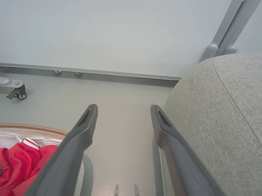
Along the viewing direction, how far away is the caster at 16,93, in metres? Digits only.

0.493

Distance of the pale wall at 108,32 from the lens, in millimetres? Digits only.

453

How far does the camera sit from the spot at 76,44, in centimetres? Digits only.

48.8

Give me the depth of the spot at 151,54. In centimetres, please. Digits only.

50.9

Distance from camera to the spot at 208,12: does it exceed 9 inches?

yes

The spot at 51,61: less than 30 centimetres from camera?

no

